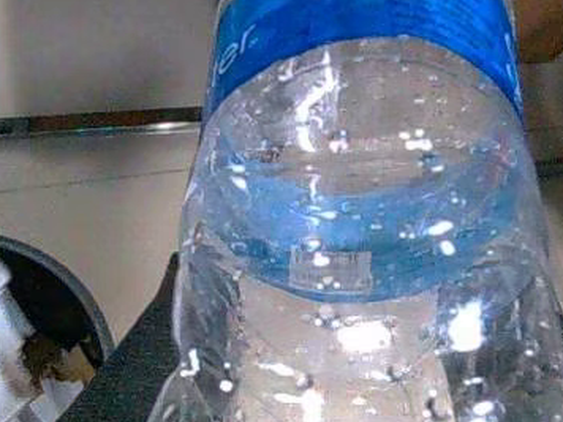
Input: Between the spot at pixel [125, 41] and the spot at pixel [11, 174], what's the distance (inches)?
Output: About 9.7 inches
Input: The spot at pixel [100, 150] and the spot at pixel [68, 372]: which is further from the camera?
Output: The spot at pixel [100, 150]
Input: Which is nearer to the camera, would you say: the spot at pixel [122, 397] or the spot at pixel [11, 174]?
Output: The spot at pixel [122, 397]
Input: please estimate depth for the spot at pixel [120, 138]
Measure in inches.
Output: About 34.0 inches
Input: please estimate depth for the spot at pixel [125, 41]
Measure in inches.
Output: About 36.1 inches
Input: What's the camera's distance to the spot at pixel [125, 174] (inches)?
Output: About 33.4 inches
